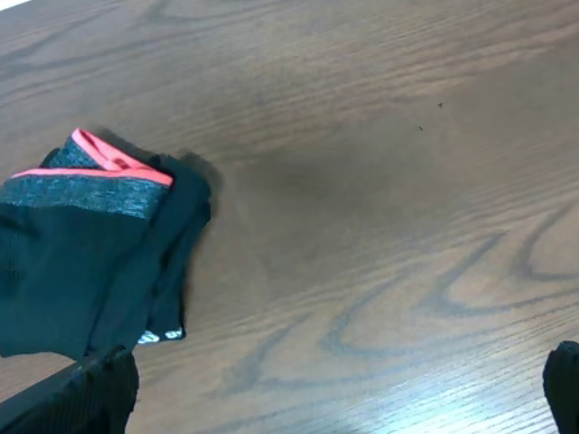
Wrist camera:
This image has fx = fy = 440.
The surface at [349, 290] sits 44.6 cm from the camera.
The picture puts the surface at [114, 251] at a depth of 39.4 cm.
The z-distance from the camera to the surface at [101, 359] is 8.9 cm.
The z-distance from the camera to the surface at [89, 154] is 46.5 cm.
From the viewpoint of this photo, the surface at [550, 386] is 8.9 cm away.
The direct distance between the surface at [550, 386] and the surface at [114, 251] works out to 36.7 cm.
